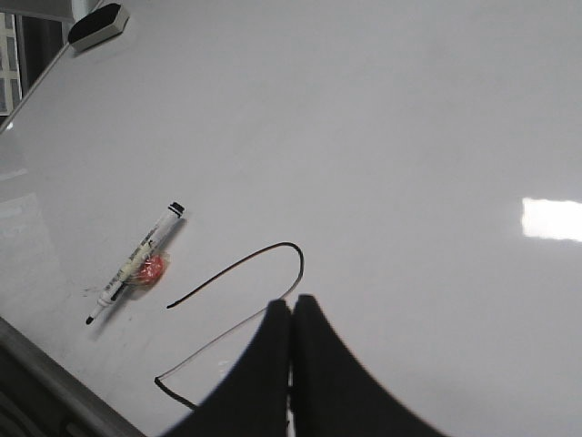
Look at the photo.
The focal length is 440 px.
Looking at this photo, what's the depth of pixel x=216, y=244? Use centimetres. Just the number.

41

What's the distance from my viewpoint to pixel x=481, y=402? Use centimetres. Just the number.

25

In terms of depth, which comes first from the camera: pixel x=103, y=208 or pixel x=526, y=234?

pixel x=526, y=234

